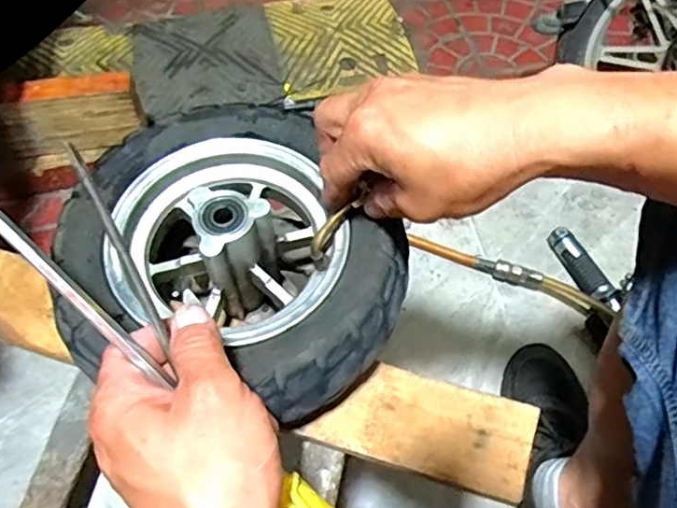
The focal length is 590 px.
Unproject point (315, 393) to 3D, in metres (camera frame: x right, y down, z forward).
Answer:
(-0.014, 0.087, 0.369)

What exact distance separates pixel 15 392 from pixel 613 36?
46.28 inches

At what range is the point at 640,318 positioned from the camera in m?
0.402

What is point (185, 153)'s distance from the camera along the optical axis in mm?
439

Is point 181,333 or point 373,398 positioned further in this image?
point 373,398

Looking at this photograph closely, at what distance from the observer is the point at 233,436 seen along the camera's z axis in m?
0.257

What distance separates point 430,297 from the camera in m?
0.835

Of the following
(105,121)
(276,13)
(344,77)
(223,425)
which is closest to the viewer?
(223,425)

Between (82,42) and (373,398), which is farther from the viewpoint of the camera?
(82,42)

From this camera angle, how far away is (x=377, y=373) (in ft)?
1.450

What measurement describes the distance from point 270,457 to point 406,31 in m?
1.011

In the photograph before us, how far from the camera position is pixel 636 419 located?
15.62 inches

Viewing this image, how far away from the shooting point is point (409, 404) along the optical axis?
0.426 m

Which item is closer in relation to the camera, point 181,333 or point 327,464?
point 181,333

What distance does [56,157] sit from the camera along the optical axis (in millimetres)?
907

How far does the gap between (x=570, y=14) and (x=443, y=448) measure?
69.0cm

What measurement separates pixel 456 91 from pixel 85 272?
255 millimetres

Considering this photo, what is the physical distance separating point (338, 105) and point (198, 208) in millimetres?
114

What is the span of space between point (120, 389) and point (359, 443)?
0.633 feet

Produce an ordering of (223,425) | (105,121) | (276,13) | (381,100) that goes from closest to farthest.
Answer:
(223,425)
(381,100)
(105,121)
(276,13)

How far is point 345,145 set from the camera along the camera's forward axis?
0.336m

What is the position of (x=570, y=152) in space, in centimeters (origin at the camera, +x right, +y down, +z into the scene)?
(11.2, -4.9, 28.5)

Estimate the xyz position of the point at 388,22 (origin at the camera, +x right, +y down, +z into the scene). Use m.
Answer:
(0.094, -0.430, 1.099)
